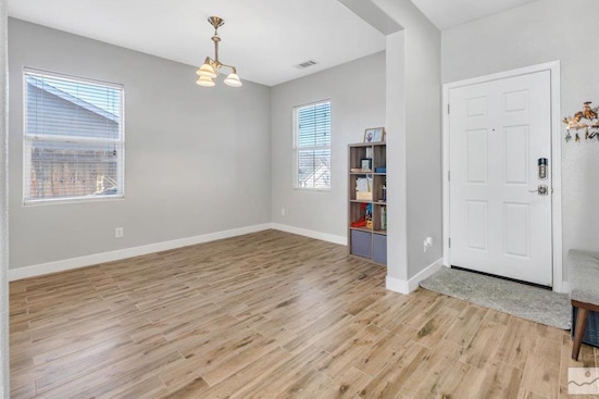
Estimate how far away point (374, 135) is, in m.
4.016
